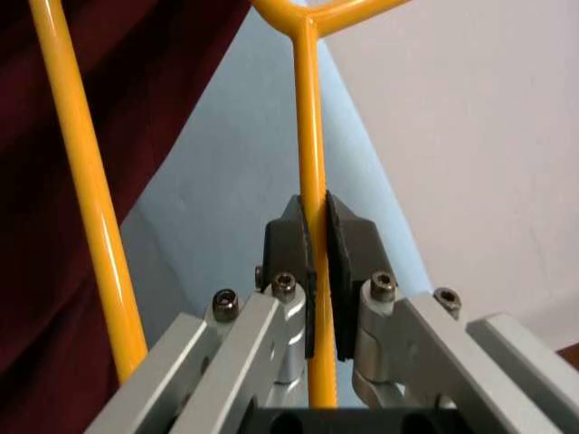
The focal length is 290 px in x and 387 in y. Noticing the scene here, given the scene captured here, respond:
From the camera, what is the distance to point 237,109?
0.47m

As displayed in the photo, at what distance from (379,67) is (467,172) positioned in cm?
20.7

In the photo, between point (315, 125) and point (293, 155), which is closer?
point (315, 125)

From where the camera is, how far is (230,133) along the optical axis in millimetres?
475

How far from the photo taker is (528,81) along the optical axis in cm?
46.2

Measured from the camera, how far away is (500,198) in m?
0.50

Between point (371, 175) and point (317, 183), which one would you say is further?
point (371, 175)

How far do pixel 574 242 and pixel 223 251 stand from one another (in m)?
0.59

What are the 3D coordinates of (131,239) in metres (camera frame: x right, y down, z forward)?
(-0.273, 0.027, 0.512)

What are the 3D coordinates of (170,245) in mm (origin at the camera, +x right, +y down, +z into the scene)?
(-210, 36, 528)

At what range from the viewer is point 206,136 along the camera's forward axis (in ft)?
1.59

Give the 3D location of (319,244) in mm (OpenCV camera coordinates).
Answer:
(14, 8, 122)

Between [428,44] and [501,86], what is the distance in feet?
0.42

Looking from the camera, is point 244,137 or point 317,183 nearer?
point 317,183

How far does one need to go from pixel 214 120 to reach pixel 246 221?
0.437 ft

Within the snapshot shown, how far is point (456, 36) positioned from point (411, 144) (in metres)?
0.14

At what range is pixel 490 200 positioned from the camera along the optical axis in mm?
506

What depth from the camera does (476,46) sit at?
0.47 m

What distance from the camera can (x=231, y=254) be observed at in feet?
1.64

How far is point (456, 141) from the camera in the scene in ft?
1.66

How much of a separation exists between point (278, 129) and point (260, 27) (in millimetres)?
115
